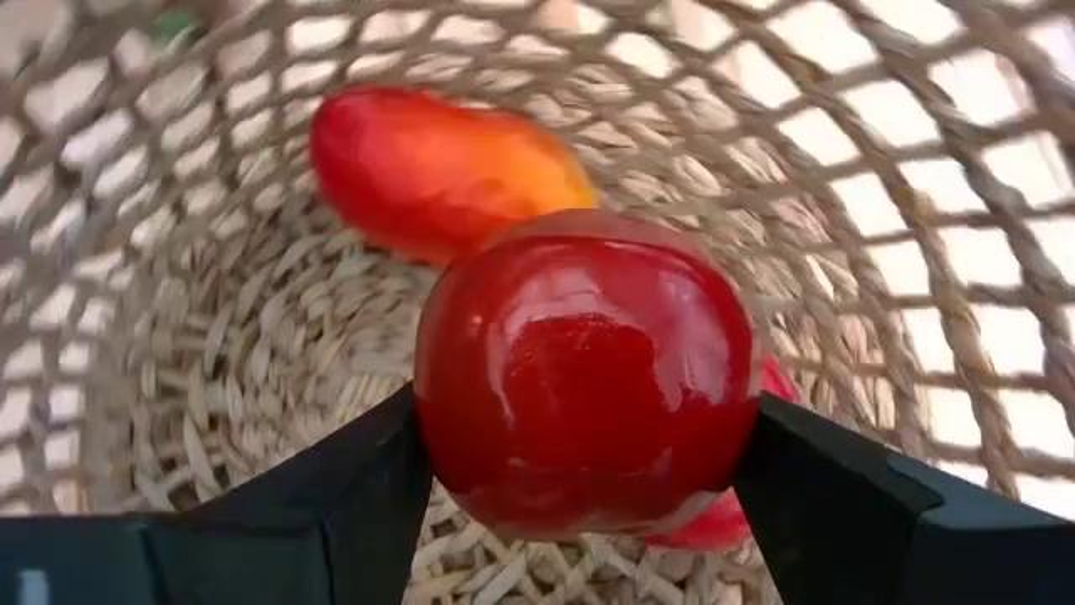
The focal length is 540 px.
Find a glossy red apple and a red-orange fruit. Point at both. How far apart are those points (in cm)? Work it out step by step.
Glossy red apple: pixel (583, 370), depth ≈ 8.0 cm
Red-orange fruit: pixel (445, 168), depth ≈ 19.5 cm
Offset in the image plane ≈ 7.0 cm
Depth offset = 19.5 − 8.0 = 11.5 cm
Straight-line distance = √(offset in the image plane² + depth offset²) = √(7.0² + 11.5²) = 13.5 cm
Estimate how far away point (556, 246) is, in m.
0.085
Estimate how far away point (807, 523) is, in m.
0.077
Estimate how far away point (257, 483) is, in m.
0.065
